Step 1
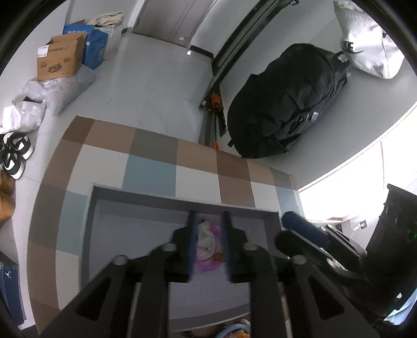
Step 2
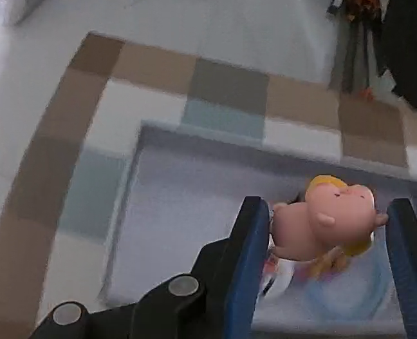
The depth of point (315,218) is 11.1 cm.
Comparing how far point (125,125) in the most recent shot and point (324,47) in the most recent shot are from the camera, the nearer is point (125,125) in the most recent shot.
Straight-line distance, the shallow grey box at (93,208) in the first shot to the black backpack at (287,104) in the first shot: 43.7 cm.
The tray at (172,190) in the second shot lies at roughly 25.5 cm from the camera.
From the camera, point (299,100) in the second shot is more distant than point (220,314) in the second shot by 24.2 cm.
